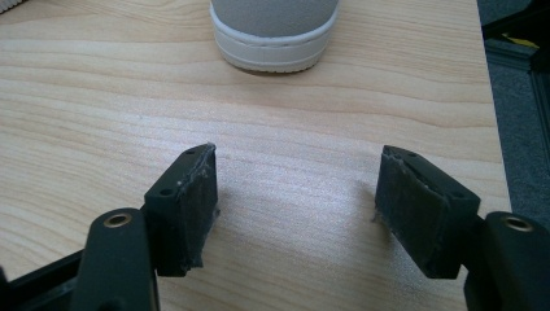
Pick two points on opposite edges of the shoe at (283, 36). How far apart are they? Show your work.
Real size ≈ 5.1 cm
Opposite edges: (215, 36), (328, 36)
Apparent size = 328 - 215 = 113 px
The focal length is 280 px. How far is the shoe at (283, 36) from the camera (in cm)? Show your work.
Depth = focal length * real size / apparent size = 280 * 5.1 / 113 = 12.6 cm
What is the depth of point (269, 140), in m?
0.120
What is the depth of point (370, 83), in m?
0.136
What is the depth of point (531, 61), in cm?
107.3
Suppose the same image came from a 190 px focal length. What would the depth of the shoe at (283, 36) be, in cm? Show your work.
Depth = focal length * real size / apparent size = 190 * 5.1 / 113 = 8.6 cm
